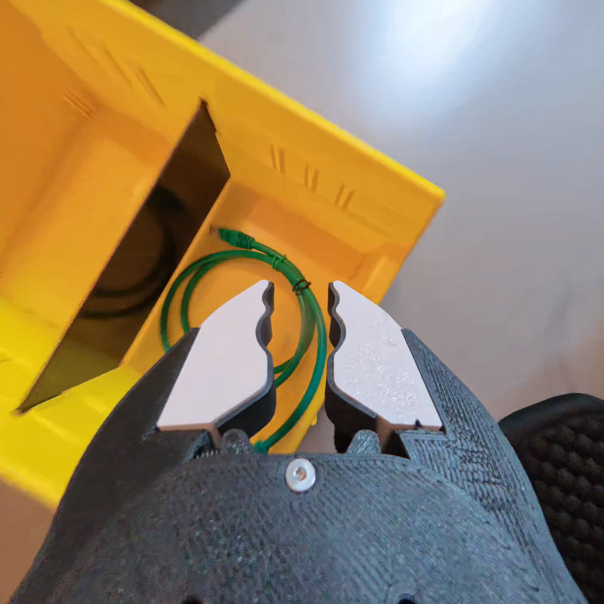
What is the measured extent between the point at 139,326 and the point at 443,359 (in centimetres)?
25.7

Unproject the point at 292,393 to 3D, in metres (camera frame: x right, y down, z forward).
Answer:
(-0.007, 0.071, 0.198)

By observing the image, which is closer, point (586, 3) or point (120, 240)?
point (120, 240)

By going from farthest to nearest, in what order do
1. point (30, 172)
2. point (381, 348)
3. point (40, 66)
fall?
point (30, 172) → point (40, 66) → point (381, 348)

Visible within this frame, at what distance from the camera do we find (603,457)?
0.666 ft

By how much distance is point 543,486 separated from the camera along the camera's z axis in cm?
20.3

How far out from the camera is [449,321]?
0.221 metres

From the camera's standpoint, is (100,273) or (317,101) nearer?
(100,273)

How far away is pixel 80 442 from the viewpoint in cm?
14.0

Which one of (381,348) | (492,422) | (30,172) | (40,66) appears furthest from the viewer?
(30,172)

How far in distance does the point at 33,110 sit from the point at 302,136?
8.19 inches

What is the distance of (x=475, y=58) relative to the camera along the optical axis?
21.9 cm

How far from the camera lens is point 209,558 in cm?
4.0

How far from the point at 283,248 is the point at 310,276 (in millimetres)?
33

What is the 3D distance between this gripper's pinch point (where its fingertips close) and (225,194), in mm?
125

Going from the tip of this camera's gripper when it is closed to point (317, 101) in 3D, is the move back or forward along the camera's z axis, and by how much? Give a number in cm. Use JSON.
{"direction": "forward", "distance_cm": 7.4}

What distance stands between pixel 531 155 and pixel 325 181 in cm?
20.5

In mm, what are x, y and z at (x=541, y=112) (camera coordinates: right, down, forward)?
(207, -164, 220)

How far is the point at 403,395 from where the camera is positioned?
7.0cm

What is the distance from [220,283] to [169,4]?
0.796ft

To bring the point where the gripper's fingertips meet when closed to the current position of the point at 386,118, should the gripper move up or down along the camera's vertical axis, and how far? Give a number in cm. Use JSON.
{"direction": "up", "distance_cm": 15.0}

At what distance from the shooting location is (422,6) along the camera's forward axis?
0.717 ft

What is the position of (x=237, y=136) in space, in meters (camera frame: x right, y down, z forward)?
(-0.039, -0.102, 0.156)

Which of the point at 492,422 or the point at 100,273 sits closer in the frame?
the point at 492,422

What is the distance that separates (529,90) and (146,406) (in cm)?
35.3

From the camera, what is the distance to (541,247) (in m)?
0.221

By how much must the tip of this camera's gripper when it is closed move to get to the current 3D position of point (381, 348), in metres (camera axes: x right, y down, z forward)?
(0.027, 0.025, -0.059)
